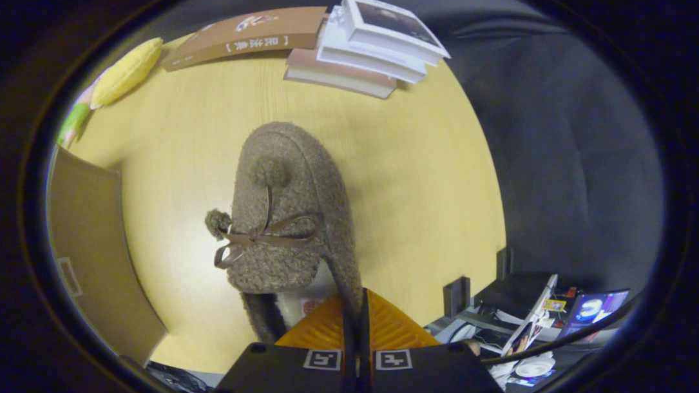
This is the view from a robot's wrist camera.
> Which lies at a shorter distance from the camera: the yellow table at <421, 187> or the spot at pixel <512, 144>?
That would be the yellow table at <421, 187>.
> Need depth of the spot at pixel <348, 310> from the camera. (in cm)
Depth: 10.3 cm.
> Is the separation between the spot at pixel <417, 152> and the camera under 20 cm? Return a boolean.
false
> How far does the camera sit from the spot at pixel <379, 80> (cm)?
It's 27.0 cm away.
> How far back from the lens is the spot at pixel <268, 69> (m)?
I'd estimate 0.259 m.
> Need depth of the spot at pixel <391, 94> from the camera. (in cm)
Around 32.5 cm.
